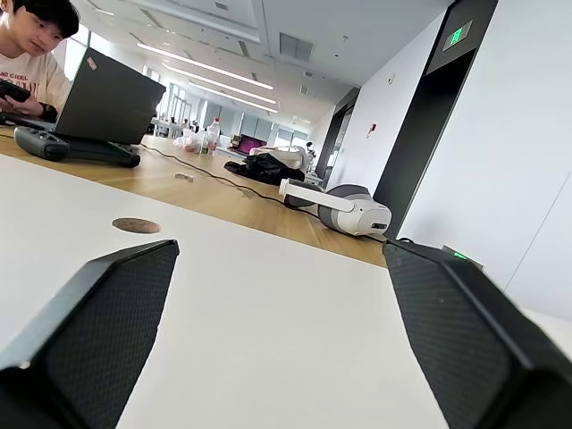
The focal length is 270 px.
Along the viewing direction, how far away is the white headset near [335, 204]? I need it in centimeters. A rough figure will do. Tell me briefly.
Roughly 58 cm from the viewpoint.
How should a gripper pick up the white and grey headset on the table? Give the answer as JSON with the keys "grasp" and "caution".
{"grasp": "Hold it gently but firmly by its solid outer body or strap", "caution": "Avoid squeezing hard or scratching the lenses, and don't snag the nearby cable"}
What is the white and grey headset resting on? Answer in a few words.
A wood-coloured tabletop
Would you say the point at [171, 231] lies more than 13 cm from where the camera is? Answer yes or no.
Yes.
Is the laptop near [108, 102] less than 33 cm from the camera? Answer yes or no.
No.
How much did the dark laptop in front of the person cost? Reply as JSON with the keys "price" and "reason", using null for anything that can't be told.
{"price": null, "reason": "The photo doesn't show what the laptop cost."}
